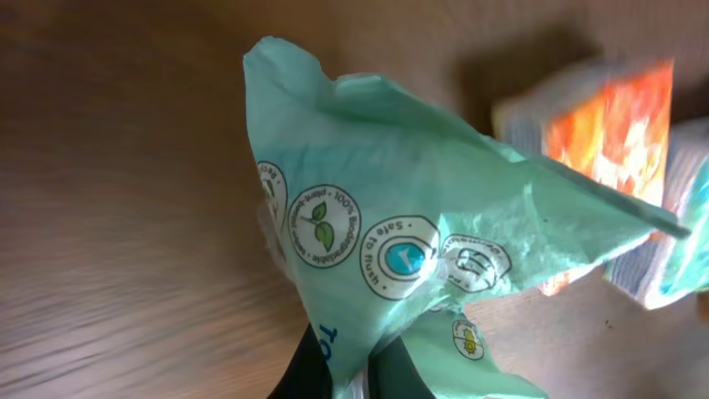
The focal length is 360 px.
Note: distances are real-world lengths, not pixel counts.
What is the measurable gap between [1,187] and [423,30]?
0.434 ft

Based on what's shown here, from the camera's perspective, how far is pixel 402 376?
0.063 meters

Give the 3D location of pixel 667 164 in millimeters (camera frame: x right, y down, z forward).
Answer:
(116, -13, 132)

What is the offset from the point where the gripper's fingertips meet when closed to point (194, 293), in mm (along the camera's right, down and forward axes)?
(-58, 0, 35)

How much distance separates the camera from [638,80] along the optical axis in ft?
0.359

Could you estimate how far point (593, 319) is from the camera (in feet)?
0.650

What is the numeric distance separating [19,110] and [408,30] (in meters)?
0.111

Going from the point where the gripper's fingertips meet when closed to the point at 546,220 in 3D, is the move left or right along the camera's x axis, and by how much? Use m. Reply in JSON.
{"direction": "right", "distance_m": 0.043}

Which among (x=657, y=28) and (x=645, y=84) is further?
(x=657, y=28)

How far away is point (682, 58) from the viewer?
0.141 metres

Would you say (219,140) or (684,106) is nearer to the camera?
(219,140)

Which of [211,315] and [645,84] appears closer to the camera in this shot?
[645,84]

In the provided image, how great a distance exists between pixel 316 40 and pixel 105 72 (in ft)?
0.191

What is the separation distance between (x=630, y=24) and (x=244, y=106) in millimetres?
140

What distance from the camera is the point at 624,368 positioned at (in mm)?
229

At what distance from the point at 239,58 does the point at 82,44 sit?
0.039 m

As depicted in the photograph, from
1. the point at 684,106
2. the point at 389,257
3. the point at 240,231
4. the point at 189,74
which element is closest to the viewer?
the point at 389,257

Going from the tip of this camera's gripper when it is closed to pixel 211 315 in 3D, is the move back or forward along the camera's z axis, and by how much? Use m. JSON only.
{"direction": "forward", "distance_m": 0.040}

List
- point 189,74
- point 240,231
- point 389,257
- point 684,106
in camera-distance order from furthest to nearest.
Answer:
point 684,106, point 240,231, point 189,74, point 389,257

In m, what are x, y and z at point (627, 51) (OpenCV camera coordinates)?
(0.102, -0.056, 0.133)

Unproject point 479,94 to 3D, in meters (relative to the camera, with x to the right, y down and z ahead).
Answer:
(0.043, -0.037, 0.126)

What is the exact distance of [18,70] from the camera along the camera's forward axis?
91mm

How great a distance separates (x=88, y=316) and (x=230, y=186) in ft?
0.227

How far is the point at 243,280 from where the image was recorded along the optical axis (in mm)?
133

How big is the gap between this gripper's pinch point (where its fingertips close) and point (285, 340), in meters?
0.066

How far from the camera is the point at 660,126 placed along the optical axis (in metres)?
0.118

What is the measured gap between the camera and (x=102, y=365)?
0.133 metres
